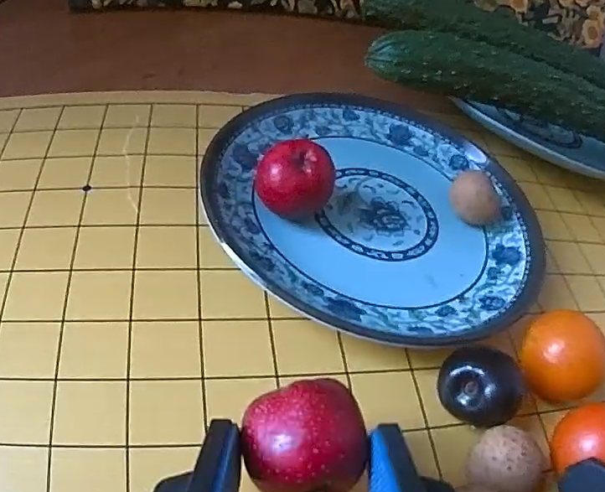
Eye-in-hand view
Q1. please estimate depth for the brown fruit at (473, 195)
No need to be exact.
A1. roughly 21 centimeters

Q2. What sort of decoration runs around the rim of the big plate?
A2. Blue flowers and leaves

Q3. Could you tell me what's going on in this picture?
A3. A gripper is holding a red apple over a yellow board marked with a grid. Nearby, a decorated plate holds another red apple and a small brown round item, with more round produce at the lower right. Long, bumpy green vegetables rest on a second plate at the back.

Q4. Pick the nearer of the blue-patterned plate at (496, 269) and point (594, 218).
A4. the blue-patterned plate at (496, 269)

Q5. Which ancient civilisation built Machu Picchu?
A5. Machu Picchu was built by the Inca.

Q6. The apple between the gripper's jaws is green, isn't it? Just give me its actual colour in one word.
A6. Red

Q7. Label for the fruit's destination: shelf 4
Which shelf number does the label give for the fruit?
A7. The label says shelf 4.

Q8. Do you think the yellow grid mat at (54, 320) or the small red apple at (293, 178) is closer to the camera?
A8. the yellow grid mat

